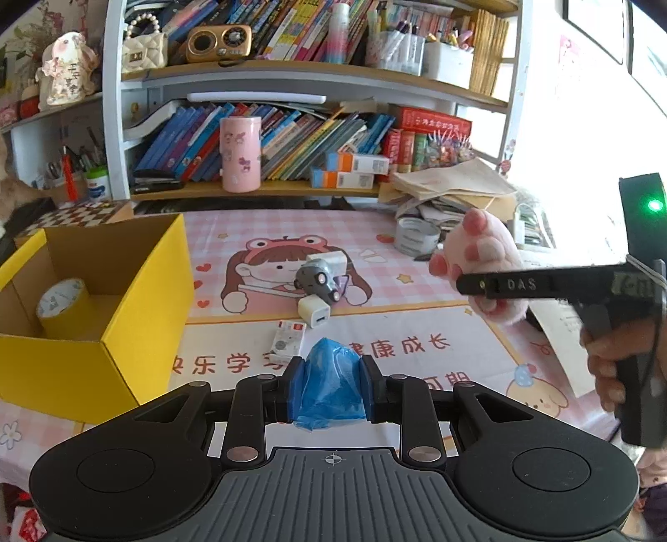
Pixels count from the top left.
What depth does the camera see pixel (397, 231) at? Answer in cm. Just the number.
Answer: 54.3
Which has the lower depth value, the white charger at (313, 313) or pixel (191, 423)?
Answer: pixel (191, 423)
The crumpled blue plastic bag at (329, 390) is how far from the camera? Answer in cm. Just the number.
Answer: 12.5
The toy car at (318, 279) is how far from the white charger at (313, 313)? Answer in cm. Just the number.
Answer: 3.9
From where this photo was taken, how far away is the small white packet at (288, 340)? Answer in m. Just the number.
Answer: 0.322
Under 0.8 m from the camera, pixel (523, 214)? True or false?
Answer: True
